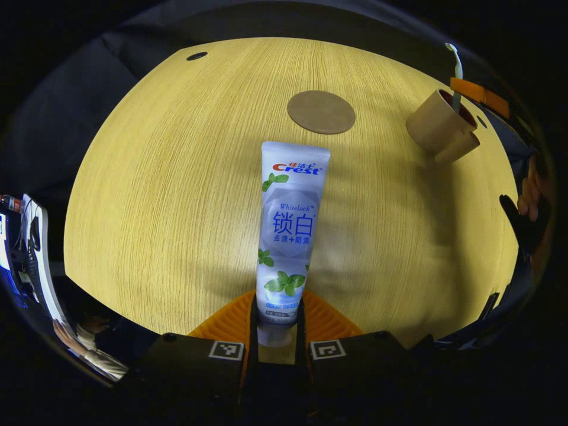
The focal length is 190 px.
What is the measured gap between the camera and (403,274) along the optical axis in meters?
0.176

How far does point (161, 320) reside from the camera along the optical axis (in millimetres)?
159

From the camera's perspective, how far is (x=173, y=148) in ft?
0.646

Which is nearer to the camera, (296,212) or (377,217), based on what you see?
(296,212)

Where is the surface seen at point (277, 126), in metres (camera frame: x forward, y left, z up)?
(0.203, 0.007, 0.117)

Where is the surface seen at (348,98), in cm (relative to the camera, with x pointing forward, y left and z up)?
(21.6, -9.4, 18.8)

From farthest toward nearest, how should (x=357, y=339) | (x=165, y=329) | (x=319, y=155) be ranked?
(x=165, y=329) > (x=319, y=155) > (x=357, y=339)

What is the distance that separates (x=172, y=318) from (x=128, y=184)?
0.661ft

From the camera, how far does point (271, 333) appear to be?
109mm

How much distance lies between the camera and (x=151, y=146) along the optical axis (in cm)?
19.8

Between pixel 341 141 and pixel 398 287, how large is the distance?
205 mm

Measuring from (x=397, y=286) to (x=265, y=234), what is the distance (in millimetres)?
179

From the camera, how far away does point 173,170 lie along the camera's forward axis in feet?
0.628

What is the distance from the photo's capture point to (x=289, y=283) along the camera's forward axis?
0.329ft

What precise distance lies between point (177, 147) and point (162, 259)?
154mm

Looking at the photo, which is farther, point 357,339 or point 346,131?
point 346,131

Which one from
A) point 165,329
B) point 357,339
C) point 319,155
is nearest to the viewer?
point 357,339

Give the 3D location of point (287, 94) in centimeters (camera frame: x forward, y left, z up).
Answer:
(21.4, -0.6, 18.5)

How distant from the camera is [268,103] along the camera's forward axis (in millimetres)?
211

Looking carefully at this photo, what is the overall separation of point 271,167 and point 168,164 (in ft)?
0.554

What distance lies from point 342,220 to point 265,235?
0.110 meters

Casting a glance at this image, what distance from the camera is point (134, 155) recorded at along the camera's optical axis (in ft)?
0.641

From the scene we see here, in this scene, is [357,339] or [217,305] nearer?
[357,339]
